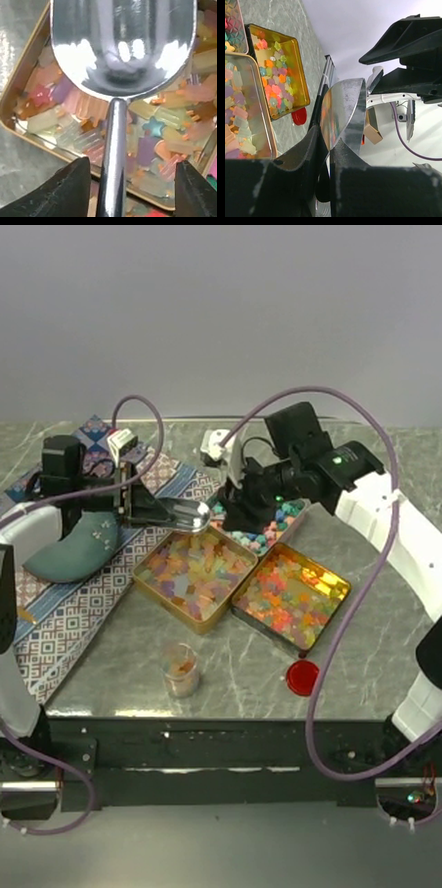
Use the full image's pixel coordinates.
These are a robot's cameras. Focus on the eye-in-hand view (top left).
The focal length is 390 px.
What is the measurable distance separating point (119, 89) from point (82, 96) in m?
0.22

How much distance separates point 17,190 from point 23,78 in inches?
4.31

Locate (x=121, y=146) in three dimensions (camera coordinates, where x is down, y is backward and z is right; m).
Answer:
(0.014, -0.138, 0.005)

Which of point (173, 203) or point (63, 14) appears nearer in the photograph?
point (63, 14)

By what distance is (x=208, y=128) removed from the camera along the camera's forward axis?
35.4 cm

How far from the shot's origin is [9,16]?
0.39 m

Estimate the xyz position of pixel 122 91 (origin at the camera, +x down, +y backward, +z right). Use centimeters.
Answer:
(-0.7, -15.2, 0.6)

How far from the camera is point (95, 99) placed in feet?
1.20

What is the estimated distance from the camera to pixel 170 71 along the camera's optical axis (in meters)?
0.15

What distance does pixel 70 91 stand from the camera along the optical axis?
1.203 feet

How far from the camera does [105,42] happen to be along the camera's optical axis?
16.6cm

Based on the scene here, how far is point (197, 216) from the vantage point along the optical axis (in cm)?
9.2

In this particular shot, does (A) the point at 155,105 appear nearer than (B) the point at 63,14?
No

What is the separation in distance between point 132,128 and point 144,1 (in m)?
0.20

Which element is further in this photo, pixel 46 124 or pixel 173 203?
pixel 46 124

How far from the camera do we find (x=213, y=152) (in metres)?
0.32

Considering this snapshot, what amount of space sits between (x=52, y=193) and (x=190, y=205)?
0.04 m
